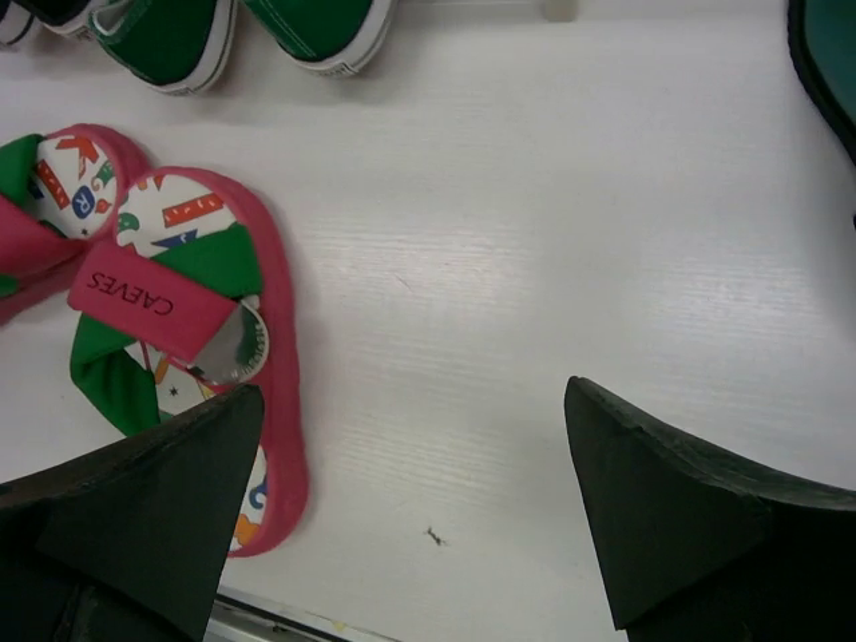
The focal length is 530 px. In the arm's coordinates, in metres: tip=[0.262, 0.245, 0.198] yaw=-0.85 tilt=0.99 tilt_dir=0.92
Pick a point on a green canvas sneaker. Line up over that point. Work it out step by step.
Green canvas sneaker: pixel (174, 43)
Where the gripper would land: (506, 380)
Offset right in the image: about -0.175 m
Offset up in the image: about 0.196 m
Image right, in the arm's axes = (cos(yaw), sin(yaw)) = (cos(-0.85), sin(-0.85)) = (0.660, -0.751)
Image up, in the arm's axes = (-sin(yaw), cos(yaw)) = (0.751, 0.660)
Move = offset right * image right + offset up * image up = -0.175 * (0.660, -0.751) + 0.196 * (0.751, 0.660) = (0.032, 0.261) m
New position = tip + move = (0.262, 0.245) + (0.032, 0.261) = (0.294, 0.506) m
Length of the move = sqrt(0.032^2 + 0.261^2) = 0.263 m
Already lined up (within 0.02 m)? 0.263 >= 0.02, so no
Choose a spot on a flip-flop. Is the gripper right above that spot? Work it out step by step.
Flip-flop: pixel (185, 301)
Where the gripper would land: (506, 380)
Offset right in the image: about -0.164 m
Offset up in the image: about 0.045 m
Image right, in the arm's axes = (cos(yaw), sin(yaw)) = (cos(-0.85), sin(-0.85)) = (0.660, -0.751)
Image up, in the arm's axes = (-sin(yaw), cos(yaw)) = (0.751, 0.660)
Move = offset right * image right + offset up * image up = -0.164 * (0.660, -0.751) + 0.045 * (0.751, 0.660) = (-0.074, 0.153) m
New position = tip + move = (0.262, 0.245) + (-0.074, 0.153) = (0.188, 0.398) m
Length of the move = sqrt((-0.074)^2 + 0.153^2) = 0.170 m
Lined up (within 0.02 m)? 0.170 >= 0.02, so no
